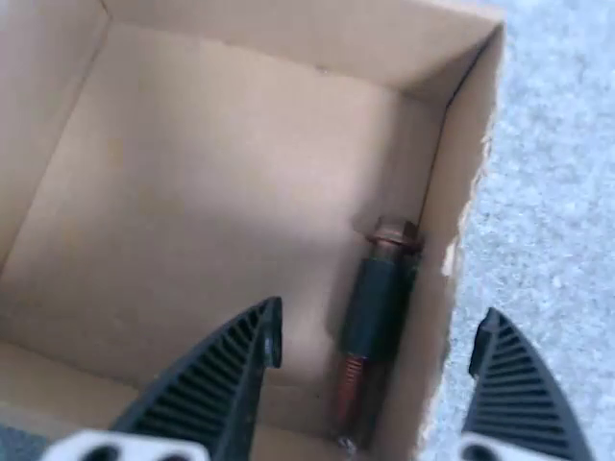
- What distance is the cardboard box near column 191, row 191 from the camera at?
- 17.4 centimeters.
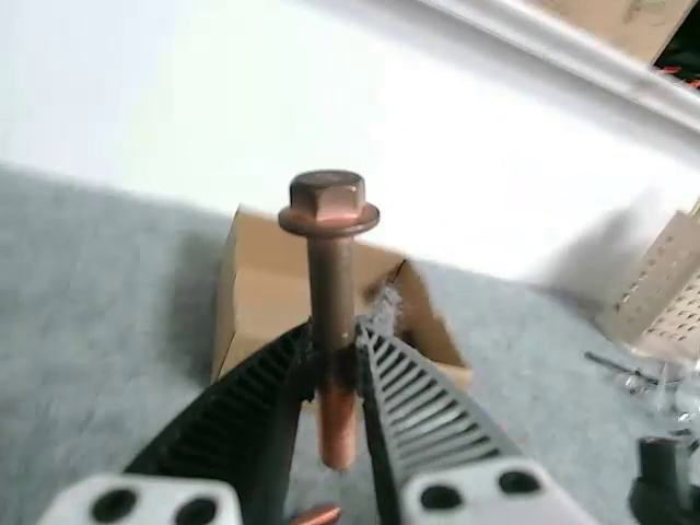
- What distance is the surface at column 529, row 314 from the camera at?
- 55.7 centimeters.
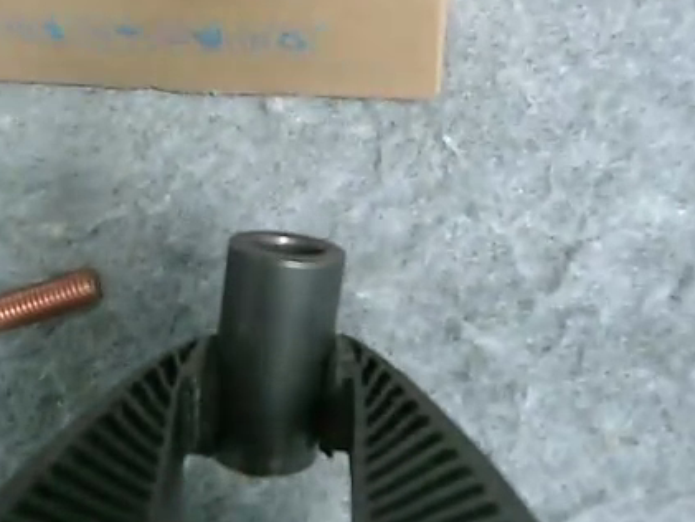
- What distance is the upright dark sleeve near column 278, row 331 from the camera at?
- 11.9 centimeters.
